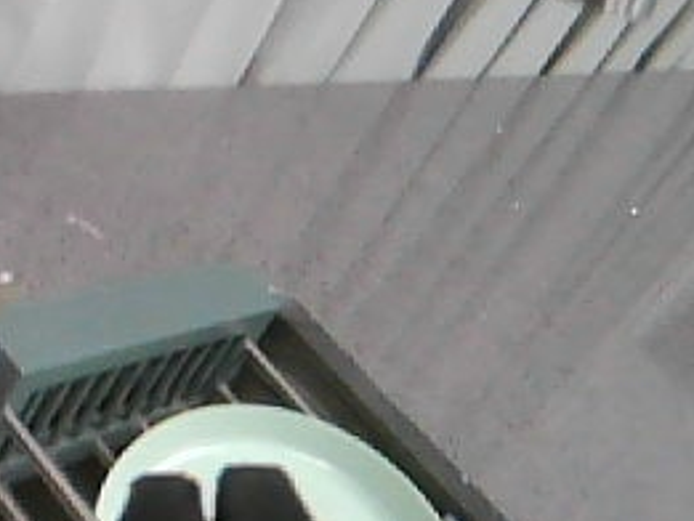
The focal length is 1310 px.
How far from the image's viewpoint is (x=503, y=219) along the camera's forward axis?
0.957 metres

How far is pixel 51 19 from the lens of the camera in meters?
0.710

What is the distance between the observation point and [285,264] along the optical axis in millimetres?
743

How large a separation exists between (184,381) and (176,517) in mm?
585

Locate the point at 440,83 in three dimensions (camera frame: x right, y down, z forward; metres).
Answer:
(0.076, -0.148, 1.113)

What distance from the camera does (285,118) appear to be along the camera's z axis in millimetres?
893

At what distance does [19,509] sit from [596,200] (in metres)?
0.639

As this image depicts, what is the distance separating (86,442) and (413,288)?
0.248 m

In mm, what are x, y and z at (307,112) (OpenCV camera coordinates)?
(-29, -104, 920)

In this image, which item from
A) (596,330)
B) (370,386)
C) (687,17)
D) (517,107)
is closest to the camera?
(370,386)

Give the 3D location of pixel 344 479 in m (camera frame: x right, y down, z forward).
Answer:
(-0.003, 0.112, 0.671)

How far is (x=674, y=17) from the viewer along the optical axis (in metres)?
1.413

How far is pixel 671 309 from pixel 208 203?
0.400 meters

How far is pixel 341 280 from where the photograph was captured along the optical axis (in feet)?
2.505

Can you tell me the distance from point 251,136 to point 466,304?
17.3 centimetres

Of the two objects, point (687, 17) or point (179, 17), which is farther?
point (687, 17)

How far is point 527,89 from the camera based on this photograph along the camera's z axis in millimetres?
1221

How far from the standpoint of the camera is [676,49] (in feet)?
4.917

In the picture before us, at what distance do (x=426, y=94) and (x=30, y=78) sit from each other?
1.386ft

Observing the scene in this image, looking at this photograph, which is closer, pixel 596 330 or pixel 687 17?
pixel 596 330

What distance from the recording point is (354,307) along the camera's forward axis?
2.459 ft

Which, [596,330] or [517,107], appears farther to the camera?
[517,107]

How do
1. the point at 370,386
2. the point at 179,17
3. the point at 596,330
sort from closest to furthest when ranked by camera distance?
the point at 370,386 → the point at 179,17 → the point at 596,330
